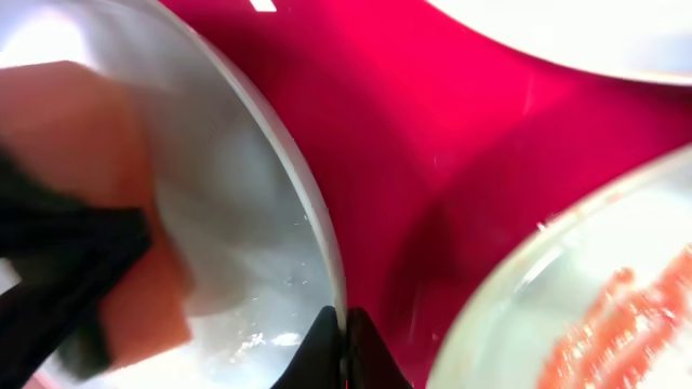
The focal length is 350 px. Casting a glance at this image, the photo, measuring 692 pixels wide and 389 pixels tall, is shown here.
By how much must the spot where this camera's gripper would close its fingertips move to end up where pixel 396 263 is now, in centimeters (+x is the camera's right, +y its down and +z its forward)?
(1.6, -1.4, 1.2)

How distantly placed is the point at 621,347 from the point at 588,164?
5.0 cm

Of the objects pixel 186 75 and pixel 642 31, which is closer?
pixel 642 31

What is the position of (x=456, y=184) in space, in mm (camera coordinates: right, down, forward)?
(30, -2, 94)

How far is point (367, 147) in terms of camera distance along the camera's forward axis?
0.324 feet

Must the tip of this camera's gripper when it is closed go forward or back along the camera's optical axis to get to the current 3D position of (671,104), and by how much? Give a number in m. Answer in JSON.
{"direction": "back", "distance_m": 0.021}

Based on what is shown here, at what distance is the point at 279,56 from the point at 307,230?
0.051 meters

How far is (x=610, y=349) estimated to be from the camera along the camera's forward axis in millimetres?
92

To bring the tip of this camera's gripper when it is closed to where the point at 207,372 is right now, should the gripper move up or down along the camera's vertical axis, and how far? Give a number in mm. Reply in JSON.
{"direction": "down", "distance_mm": 33}

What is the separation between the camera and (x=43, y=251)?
0.273ft

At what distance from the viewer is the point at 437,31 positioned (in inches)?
3.33

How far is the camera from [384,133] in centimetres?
9.6

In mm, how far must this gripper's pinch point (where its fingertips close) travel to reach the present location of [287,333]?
31

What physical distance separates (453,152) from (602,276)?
0.157ft

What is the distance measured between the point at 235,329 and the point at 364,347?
0.236 feet

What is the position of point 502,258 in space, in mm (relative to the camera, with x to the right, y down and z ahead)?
(43, 18, 95)

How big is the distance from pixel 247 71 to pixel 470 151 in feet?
0.223

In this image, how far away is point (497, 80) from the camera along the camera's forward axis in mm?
83

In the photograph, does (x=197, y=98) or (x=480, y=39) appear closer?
(x=480, y=39)

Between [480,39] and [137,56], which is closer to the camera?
[480,39]

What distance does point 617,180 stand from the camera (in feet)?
0.266

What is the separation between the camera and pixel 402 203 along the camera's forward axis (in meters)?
0.100

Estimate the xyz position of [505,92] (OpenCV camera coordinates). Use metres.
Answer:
(0.039, -0.024, 0.084)

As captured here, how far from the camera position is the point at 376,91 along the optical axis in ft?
0.307

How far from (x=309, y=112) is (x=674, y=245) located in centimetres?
9.5
